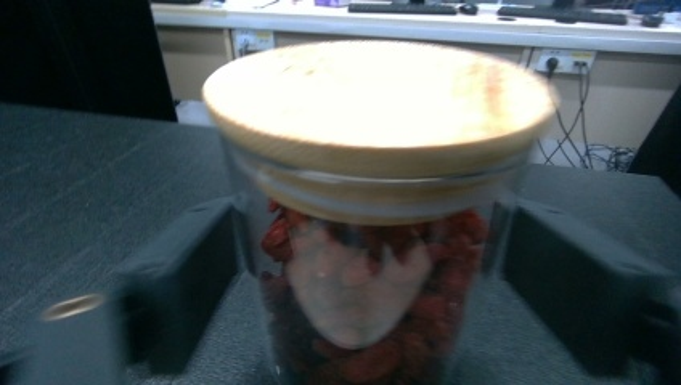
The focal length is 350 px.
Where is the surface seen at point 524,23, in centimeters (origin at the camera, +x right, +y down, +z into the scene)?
(76.2, -70.1, 142.1)

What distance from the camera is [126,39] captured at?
3.753 ft

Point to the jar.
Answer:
[378, 241]

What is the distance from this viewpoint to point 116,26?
1.125 meters

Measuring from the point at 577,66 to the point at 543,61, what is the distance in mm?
127

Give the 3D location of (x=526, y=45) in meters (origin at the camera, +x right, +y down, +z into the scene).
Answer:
(0.748, -0.592, 1.384)

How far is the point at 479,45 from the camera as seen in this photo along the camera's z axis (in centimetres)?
142.8

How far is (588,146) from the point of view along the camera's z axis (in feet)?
4.980

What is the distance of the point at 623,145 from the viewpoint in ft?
4.901

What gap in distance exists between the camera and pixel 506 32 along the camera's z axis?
1371 mm

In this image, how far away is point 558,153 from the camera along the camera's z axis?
152.6 centimetres

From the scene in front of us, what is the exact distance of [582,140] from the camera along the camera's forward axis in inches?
60.24
